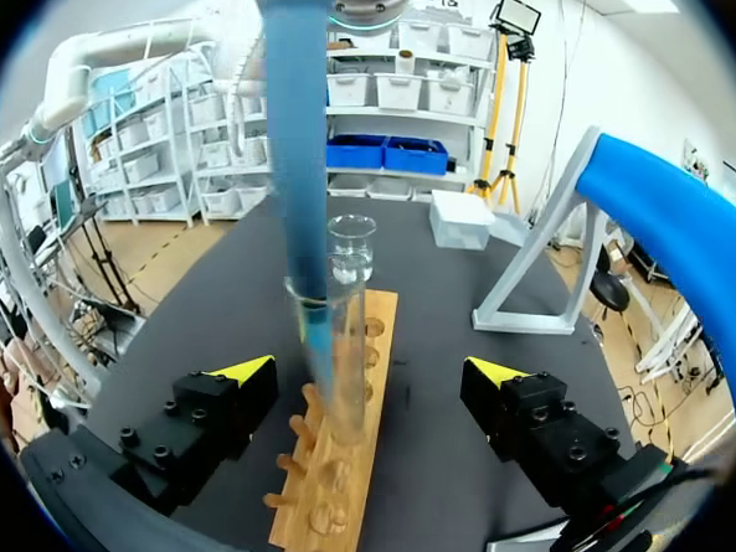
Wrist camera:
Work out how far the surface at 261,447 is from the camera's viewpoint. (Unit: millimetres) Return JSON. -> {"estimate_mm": 194}
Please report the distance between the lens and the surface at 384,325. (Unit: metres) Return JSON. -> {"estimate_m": 0.215}
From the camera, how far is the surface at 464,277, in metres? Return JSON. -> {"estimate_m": 0.402}
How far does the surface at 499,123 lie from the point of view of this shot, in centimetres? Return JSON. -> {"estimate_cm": 170.2}
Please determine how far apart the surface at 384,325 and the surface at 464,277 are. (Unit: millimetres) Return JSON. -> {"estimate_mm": 238}
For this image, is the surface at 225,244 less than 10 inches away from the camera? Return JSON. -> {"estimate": false}
